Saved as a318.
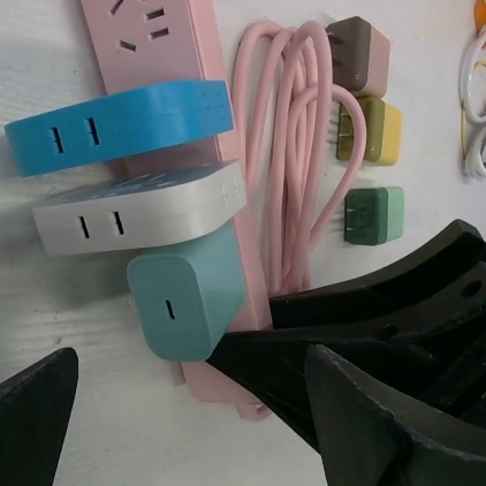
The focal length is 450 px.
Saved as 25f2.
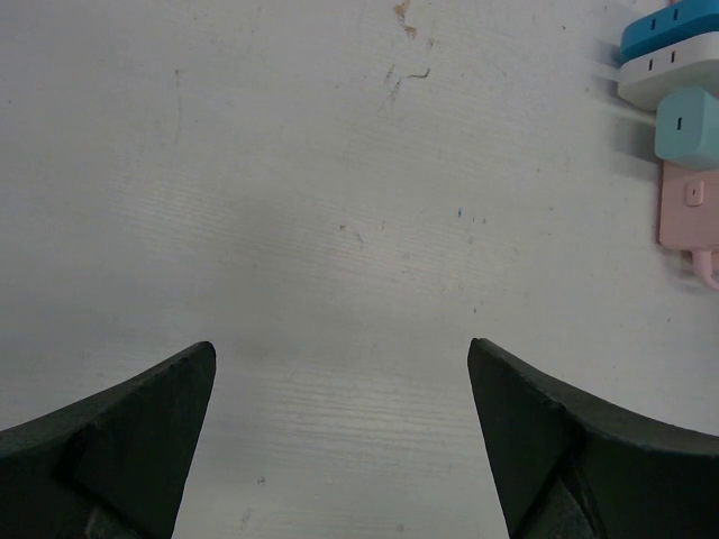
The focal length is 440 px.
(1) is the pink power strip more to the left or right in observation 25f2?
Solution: right
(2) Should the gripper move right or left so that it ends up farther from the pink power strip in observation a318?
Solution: right
